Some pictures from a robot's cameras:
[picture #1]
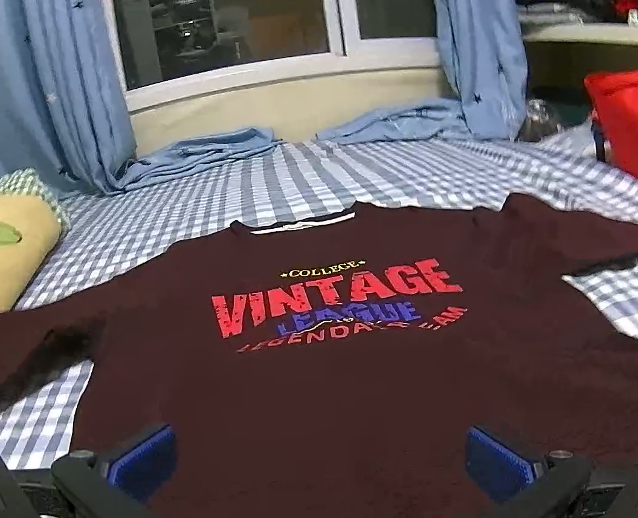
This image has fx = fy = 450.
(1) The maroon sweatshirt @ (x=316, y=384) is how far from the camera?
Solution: 0.359 m
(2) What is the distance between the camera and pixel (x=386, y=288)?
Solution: 0.523 m
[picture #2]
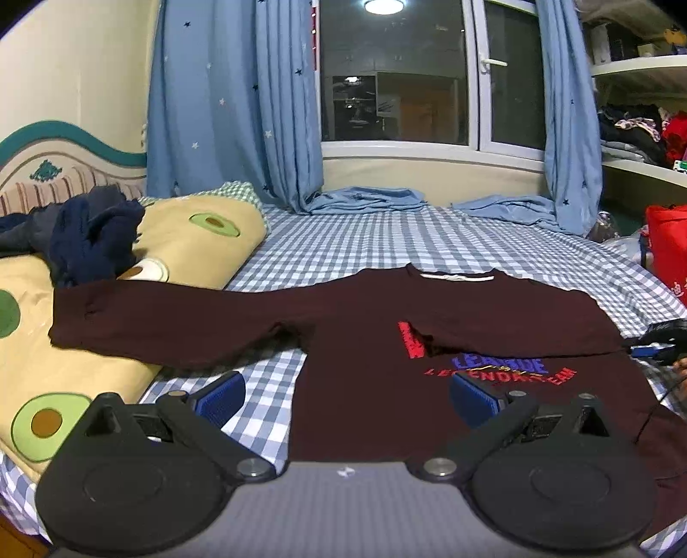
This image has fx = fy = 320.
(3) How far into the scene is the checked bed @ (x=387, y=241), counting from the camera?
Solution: 0.967 m
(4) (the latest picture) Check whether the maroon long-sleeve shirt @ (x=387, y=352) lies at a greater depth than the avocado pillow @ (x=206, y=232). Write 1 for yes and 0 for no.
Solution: 0
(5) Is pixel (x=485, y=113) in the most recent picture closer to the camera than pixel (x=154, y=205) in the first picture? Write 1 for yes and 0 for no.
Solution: 0
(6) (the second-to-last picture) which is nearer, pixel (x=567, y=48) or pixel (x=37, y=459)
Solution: pixel (x=37, y=459)
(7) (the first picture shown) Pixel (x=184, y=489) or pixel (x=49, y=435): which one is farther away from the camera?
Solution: pixel (x=49, y=435)
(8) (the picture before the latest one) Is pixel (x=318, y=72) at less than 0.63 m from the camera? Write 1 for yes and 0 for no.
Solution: 0
